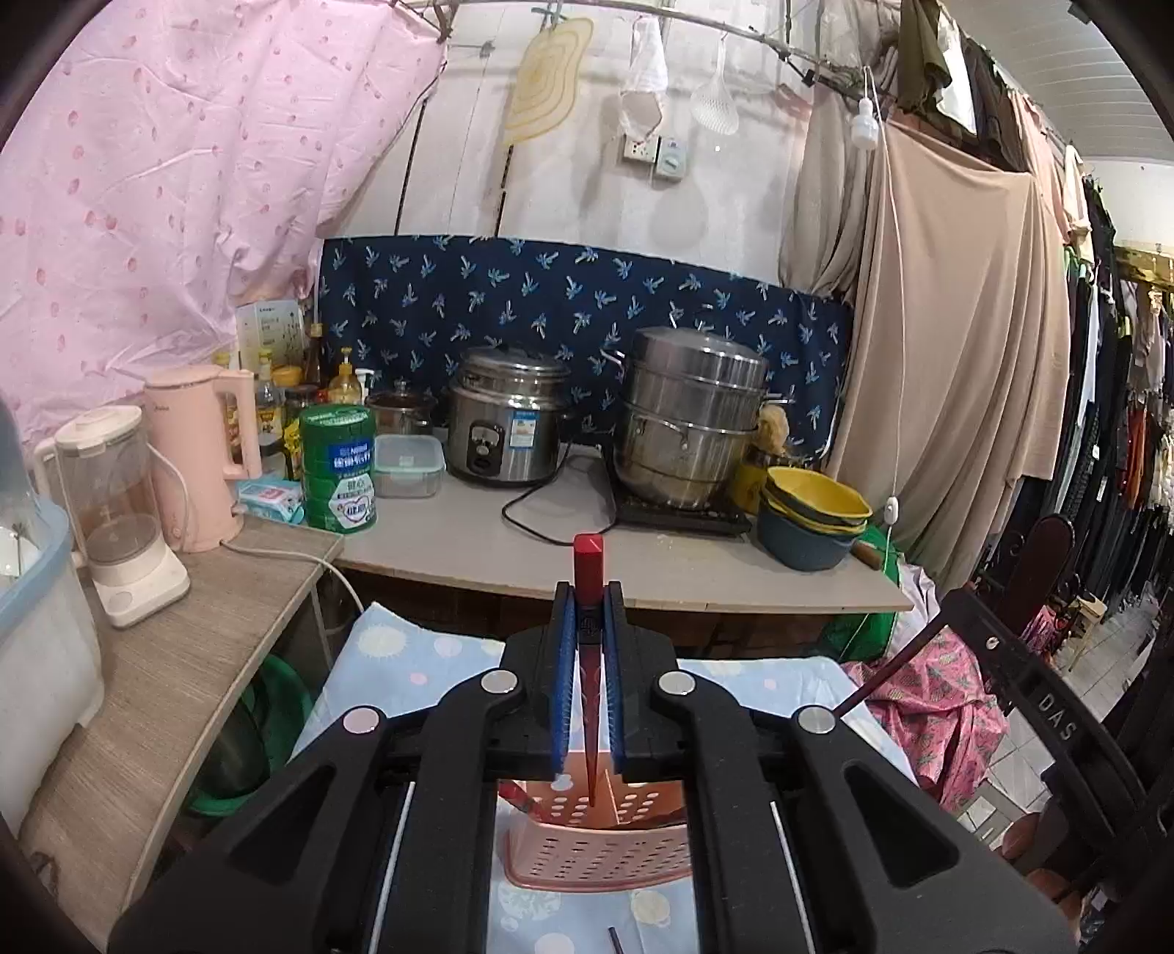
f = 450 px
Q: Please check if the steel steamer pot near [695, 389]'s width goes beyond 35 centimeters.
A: No.
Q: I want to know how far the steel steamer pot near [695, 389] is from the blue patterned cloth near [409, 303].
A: Roughly 74.9 centimeters.
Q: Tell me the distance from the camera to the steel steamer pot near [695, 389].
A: Roughly 76.4 centimeters.
